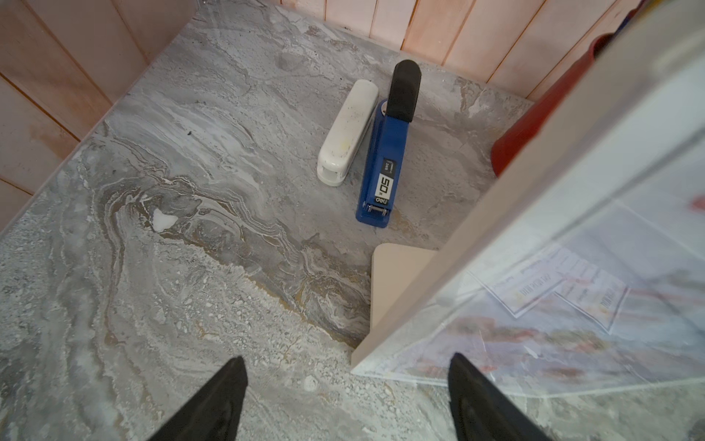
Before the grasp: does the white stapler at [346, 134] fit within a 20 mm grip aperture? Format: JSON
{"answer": false}
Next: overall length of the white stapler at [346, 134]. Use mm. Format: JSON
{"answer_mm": 109}
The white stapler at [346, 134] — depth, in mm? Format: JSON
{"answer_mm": 227}
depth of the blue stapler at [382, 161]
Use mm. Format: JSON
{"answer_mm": 219}
